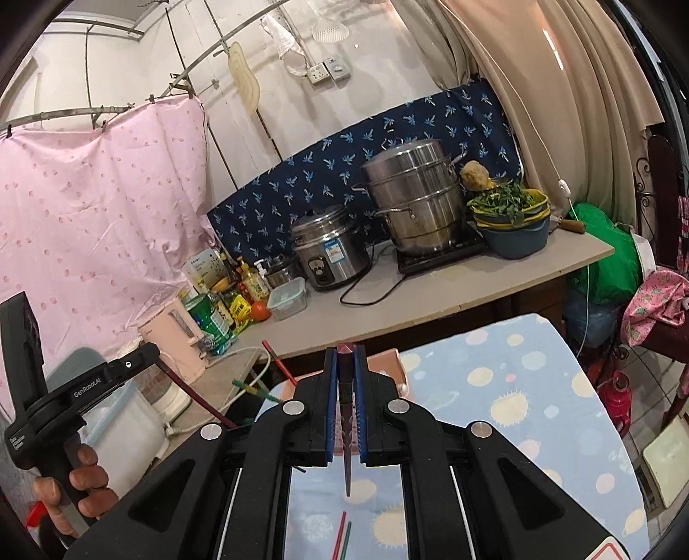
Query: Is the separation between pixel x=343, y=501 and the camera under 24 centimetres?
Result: No
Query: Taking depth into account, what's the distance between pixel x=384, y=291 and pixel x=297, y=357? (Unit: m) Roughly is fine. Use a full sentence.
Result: The direct distance between pixel x=384, y=291 and pixel x=297, y=357 works out to 0.31 metres.
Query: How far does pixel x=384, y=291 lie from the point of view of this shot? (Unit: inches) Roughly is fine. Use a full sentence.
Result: Pixel x=384, y=291 appears at a camera distance of 31 inches.
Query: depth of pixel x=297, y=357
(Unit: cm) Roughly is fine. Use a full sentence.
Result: The distance between the lens and pixel x=297, y=357 is 72 centimetres.
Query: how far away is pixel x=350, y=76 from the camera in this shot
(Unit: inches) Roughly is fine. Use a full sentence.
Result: The z-distance from the camera to pixel x=350, y=76 is 36 inches.
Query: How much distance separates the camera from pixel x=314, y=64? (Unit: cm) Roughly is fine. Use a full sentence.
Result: The estimated depth of pixel x=314, y=64 from the camera is 86 centimetres.
